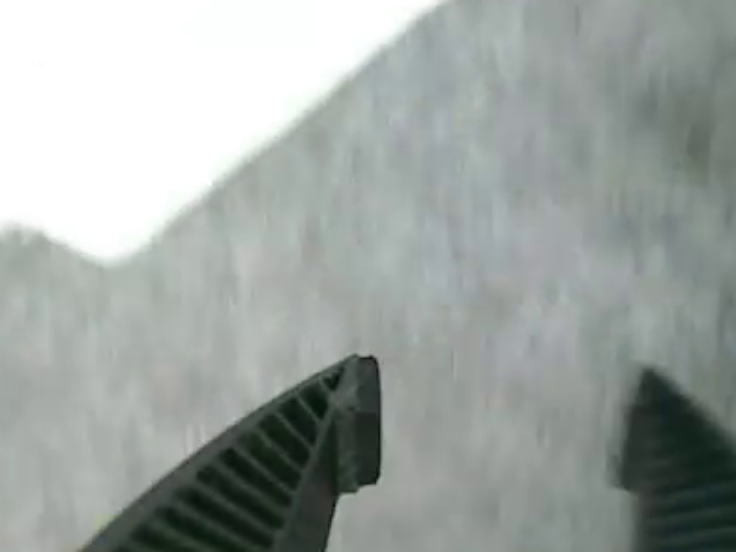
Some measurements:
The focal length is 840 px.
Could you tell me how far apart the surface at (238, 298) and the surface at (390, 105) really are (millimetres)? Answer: 63 mm.
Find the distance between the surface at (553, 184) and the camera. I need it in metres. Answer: 0.210 m.
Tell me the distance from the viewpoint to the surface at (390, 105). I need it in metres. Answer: 0.207 m.
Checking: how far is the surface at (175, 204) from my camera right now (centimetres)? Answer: 21.6 cm.
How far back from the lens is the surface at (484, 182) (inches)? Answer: 8.3 in.
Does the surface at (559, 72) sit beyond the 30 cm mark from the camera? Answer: Nope.
